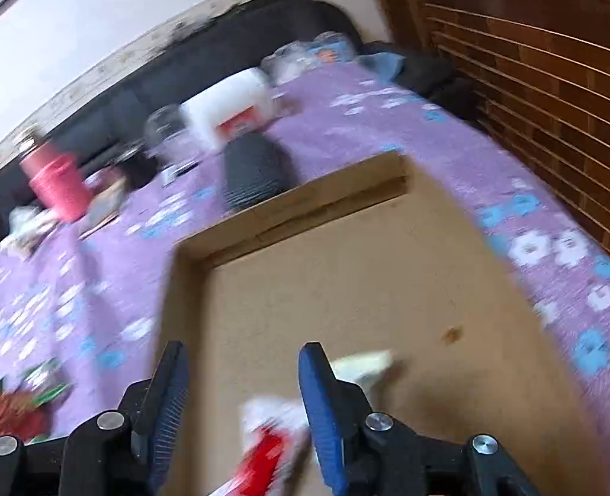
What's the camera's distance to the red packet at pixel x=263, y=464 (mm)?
155 millimeters
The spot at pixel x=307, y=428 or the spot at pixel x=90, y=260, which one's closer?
The spot at pixel x=307, y=428
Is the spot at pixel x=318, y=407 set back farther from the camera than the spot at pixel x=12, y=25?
No
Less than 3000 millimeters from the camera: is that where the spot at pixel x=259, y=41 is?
Yes
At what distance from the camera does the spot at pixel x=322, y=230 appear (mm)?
297 millimeters
